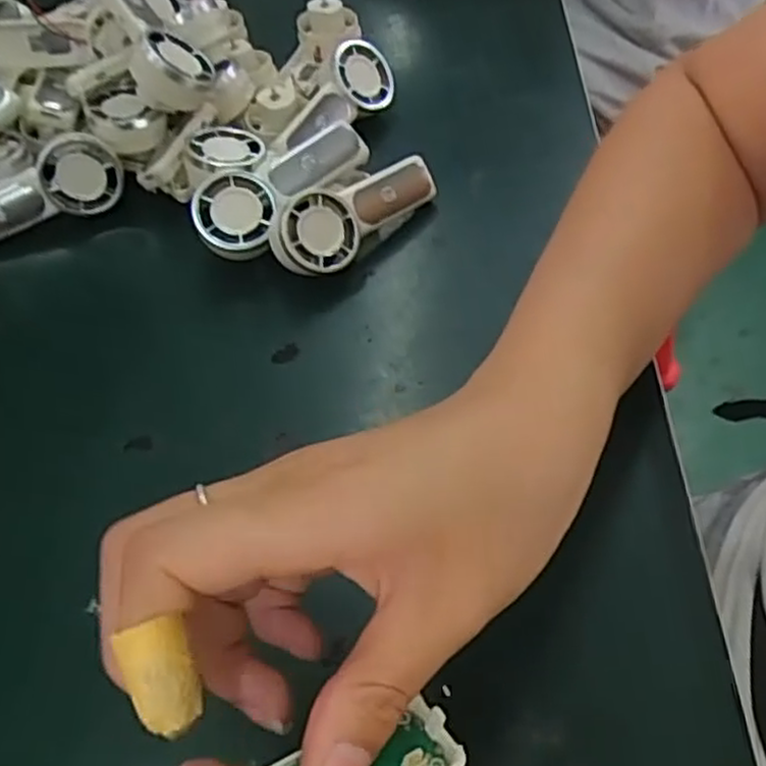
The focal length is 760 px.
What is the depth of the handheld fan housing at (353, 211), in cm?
37.7
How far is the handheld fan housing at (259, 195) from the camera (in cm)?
37.3
